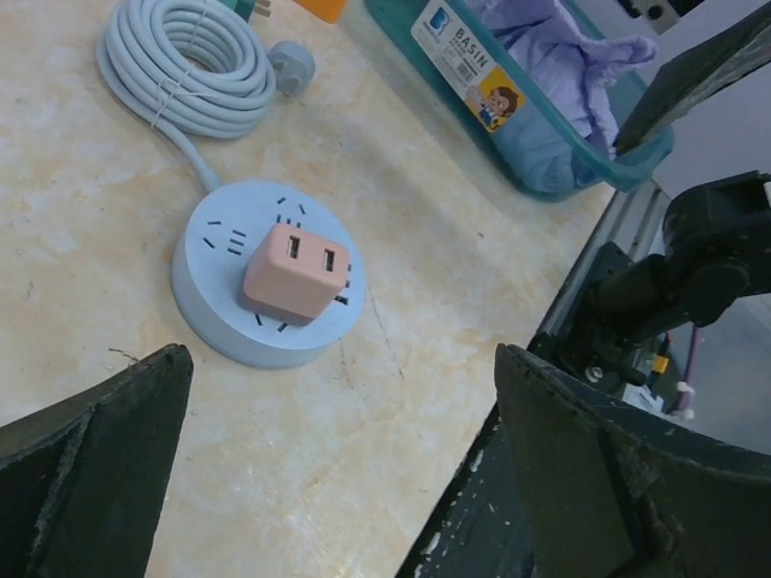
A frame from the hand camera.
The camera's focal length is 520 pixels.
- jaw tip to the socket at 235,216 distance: 0.162 m
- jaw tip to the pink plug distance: 0.093 m
